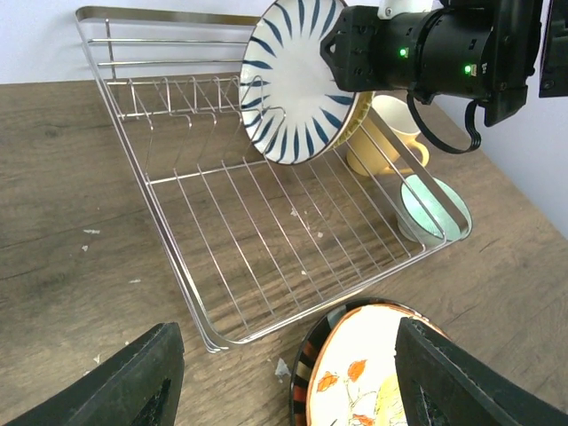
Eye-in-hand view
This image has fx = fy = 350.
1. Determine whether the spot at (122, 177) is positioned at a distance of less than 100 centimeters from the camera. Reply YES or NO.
YES
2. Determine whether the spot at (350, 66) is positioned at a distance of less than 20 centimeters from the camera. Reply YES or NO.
NO
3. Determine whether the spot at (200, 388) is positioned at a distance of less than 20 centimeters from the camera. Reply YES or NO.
NO
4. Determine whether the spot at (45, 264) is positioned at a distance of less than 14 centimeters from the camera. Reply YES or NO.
NO
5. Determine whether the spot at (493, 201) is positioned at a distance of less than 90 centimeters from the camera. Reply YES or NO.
YES
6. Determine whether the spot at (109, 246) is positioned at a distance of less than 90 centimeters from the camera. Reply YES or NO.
YES
